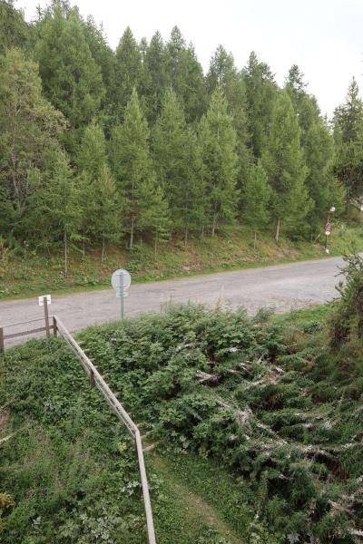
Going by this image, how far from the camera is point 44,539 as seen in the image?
5.38 metres

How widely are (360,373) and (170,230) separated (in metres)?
18.8

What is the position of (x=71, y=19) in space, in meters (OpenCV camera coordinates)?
(-8.56, -19.61, 27.06)

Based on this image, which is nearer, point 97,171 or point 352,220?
point 97,171

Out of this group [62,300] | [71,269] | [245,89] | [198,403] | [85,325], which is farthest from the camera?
[245,89]

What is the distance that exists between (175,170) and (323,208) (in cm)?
1545

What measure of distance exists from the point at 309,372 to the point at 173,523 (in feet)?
16.8

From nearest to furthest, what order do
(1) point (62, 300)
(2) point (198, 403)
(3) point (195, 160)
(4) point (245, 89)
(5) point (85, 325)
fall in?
1. (2) point (198, 403)
2. (5) point (85, 325)
3. (1) point (62, 300)
4. (3) point (195, 160)
5. (4) point (245, 89)

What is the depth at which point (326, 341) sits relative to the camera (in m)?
9.03

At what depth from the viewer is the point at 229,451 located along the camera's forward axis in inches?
281

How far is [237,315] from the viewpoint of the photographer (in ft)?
37.1

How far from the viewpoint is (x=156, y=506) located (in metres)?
6.05

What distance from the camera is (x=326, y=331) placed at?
356 inches

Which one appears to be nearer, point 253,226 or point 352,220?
point 253,226

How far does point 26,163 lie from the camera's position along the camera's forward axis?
18.5 metres

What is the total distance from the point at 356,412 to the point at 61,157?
17806 millimetres

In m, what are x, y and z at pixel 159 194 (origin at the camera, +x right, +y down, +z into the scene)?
(-1.39, -4.87, 21.88)

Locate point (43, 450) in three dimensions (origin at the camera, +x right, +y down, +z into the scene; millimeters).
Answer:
(-2789, 3594, 7027)

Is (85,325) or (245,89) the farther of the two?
(245,89)

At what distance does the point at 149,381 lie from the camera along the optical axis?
29.2 ft

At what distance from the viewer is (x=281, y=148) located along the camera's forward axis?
1139 inches

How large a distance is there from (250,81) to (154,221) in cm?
2593

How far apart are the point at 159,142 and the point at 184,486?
22.2 metres
